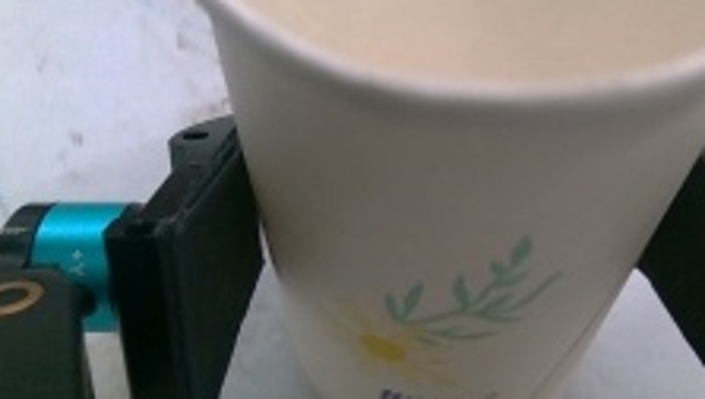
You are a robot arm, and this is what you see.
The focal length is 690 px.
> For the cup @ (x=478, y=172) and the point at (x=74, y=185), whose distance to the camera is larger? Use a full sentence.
For the cup @ (x=478, y=172) versus the point at (x=74, y=185), the deeper object is the point at (x=74, y=185).
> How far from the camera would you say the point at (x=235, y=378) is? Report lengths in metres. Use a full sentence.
The estimated depth of the point at (x=235, y=378) from the camera is 0.128 metres.
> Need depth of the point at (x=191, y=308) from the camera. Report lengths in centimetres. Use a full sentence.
In this image, the depth of the point at (x=191, y=308) is roughly 7.7 centimetres.
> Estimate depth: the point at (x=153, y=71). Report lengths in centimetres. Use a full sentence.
The depth of the point at (x=153, y=71) is 17.7 centimetres.
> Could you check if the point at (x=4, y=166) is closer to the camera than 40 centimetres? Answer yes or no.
yes
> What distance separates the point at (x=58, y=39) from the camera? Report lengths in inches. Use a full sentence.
Looking through the camera, the point at (x=58, y=39) is about 7.3 inches away.
